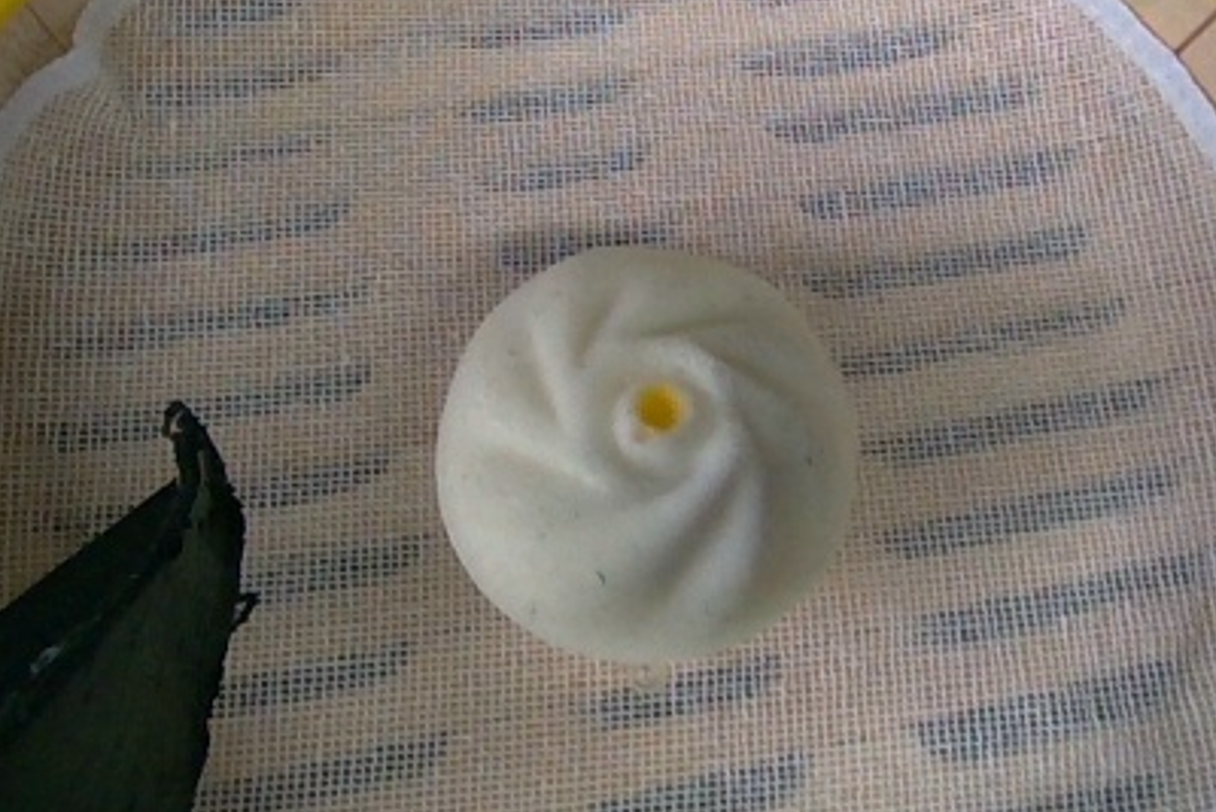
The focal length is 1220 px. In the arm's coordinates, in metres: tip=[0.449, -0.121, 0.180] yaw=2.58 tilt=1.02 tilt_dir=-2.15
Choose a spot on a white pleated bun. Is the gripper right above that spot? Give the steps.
White pleated bun: at (646, 454)
Where the gripper would land: (680, 627)
Offset right in the picture ≈ -0.005 m
Offset up in the picture ≈ 0.017 m
Picture right, in the arm's axes = (cos(yaw), sin(yaw)) = (cos(2.58), sin(2.58)) = (-0.846, 0.533)
Picture up, in the arm's axes = (-sin(yaw), cos(yaw)) = (-0.533, -0.846)
Move = offset right × picture right + offset up × picture up = -0.005 × (-0.846, 0.533) + 0.017 × (-0.533, -0.846) = (-0.005, -0.017) m
New position = tip + move = (0.449, -0.121) + (-0.005, -0.017) = (0.444, -0.138) m
Distance to move = √((-0.005)² + (-0.017)²) = 0.018 m
Lined up (within 0.02 m)? 0.018 < 0.02, so yes
